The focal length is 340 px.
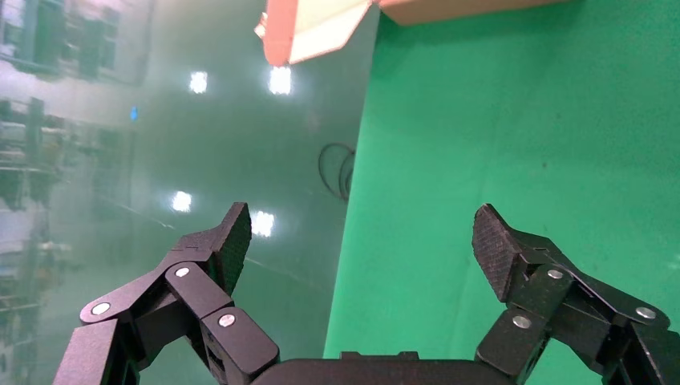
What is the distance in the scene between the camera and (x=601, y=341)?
0.099 m

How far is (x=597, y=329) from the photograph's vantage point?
98 mm

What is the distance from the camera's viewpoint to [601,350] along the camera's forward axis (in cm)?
10.0
